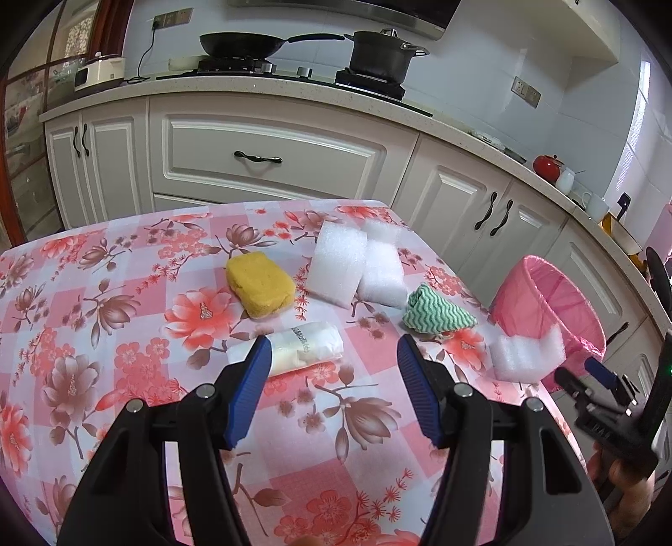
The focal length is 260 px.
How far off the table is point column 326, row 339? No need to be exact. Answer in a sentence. Relative to the table, the height of point column 326, row 339 is 0.03 m.
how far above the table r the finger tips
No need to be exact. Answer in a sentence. To bring its tips level with the table, the hand must descend 0.09 m.
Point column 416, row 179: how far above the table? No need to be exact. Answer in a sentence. Measured up from the table, point column 416, row 179 is at 0.03 m.
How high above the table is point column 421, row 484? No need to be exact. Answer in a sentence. Measured up from the table, point column 421, row 484 is at 0.00 m.
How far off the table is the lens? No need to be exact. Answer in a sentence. The camera is 0.20 m above the table.
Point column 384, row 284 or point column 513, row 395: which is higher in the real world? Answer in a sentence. Of point column 384, row 284 and point column 513, row 395, point column 384, row 284 is higher.
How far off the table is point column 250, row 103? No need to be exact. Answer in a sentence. Point column 250, row 103 is 0.13 m above the table.
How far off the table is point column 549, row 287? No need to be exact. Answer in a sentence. Measured up from the table, point column 549, row 287 is at 0.03 m.
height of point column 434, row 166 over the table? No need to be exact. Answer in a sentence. Point column 434, row 166 is 0.08 m above the table.
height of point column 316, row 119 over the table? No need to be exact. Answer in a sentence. Relative to the table, the height of point column 316, row 119 is 0.11 m.
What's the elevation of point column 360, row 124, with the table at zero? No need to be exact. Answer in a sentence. Measured up from the table, point column 360, row 124 is at 0.13 m.
